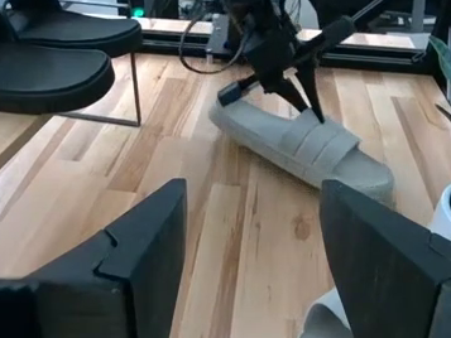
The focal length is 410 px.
to reach the slide at (303, 145) do the jaws go right? (yes/no) yes
How far forward of the tool tip is the slide at (303, 145), along the tool axis? 35.6 centimeters
